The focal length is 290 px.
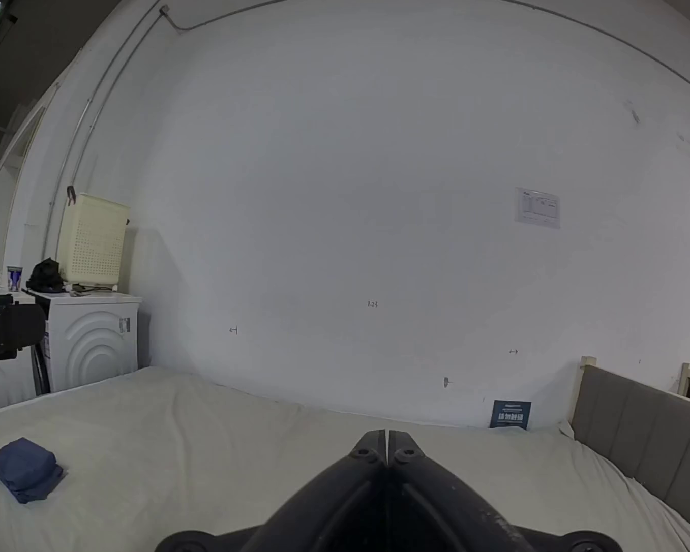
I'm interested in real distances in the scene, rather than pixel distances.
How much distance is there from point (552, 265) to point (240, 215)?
144.5 centimetres

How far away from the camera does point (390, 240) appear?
3.850ft

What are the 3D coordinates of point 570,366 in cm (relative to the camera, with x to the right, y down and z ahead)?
(96.1, 37.2, 93.3)

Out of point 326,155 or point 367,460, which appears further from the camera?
point 326,155

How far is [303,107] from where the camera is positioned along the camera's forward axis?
4.428ft

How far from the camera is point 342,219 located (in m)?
1.230

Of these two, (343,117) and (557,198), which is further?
(343,117)

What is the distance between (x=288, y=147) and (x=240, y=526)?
145.1 cm

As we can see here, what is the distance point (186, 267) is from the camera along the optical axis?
140.6cm

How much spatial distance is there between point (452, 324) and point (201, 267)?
122.8cm

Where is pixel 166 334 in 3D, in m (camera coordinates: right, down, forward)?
(-0.998, 0.287, 1.400)

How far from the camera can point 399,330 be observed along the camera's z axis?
3.686 ft

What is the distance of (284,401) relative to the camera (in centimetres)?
119.9

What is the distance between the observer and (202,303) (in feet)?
4.445

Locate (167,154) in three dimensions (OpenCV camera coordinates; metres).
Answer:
(-1.163, -0.792, 1.564)

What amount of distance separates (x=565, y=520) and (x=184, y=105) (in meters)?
2.652

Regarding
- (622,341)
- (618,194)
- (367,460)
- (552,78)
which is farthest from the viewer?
(552,78)

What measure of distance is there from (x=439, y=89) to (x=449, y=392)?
142.4 centimetres

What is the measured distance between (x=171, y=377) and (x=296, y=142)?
1.243m

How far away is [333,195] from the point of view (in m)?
1.252

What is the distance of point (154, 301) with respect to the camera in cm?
144.7

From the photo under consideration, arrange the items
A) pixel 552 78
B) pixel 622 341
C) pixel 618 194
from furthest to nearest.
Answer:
pixel 552 78, pixel 618 194, pixel 622 341
